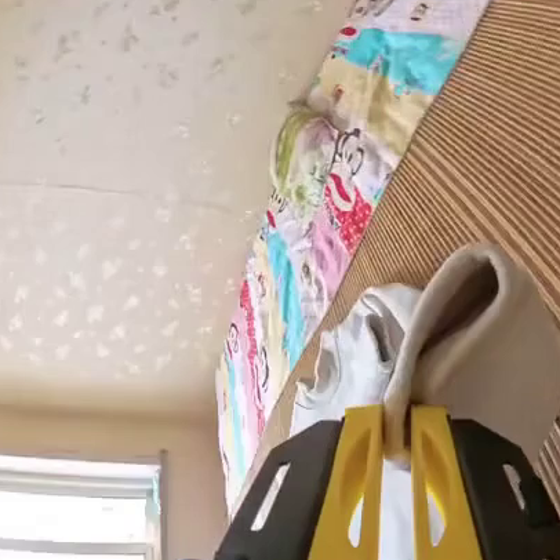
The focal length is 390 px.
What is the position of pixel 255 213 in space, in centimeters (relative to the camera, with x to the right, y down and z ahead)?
(-10.4, -27.7, 165.4)

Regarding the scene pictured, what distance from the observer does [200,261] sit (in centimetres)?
176.4

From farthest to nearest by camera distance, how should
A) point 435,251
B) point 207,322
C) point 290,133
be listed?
point 207,322, point 290,133, point 435,251

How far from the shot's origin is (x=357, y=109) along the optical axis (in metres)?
0.93

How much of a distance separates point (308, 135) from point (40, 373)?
192.5cm

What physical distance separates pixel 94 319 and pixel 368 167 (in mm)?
1596

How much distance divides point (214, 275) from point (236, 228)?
0.26 meters

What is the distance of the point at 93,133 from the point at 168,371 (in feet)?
4.28

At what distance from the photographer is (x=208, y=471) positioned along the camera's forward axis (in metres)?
2.16

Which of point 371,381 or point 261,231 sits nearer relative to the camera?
point 371,381

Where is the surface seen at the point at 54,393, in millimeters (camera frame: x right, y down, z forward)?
(-1397, 563, 2144)

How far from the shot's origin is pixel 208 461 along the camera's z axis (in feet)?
7.27

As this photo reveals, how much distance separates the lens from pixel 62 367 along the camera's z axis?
80.26 inches

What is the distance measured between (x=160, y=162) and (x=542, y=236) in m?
1.42

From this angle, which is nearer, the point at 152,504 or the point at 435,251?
the point at 435,251

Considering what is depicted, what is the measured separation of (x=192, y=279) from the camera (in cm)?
181.7

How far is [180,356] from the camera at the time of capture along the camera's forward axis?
2099mm

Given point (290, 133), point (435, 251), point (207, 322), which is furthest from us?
point (207, 322)

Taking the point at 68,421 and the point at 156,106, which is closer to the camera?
the point at 156,106

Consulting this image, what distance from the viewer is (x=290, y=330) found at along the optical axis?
1.08 meters

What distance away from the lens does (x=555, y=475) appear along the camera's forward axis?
0.24 meters

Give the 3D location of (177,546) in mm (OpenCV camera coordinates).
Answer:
(-648, 1365, 1761)

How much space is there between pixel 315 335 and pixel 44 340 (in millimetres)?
1682
